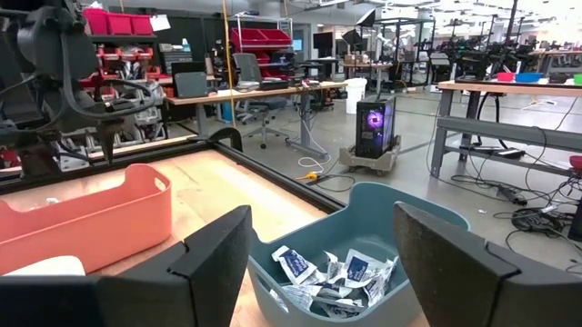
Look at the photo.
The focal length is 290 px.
How far laterally do the gripper fingers have to travel to be aligned with the teal tray seen at 336,272? Reply in plain English.

The left-right offset of the teal tray seen at 336,272 with respect to the end effector is 38 millimeters to the right.

How far forward is the teal tray seen at 336,272, measured from the fingertips along where the gripper points? Reply in plain English.

Projected onto the approach axis, the distance from the fingertips to the teal tray seen at 336,272 comes to 153 millimeters.

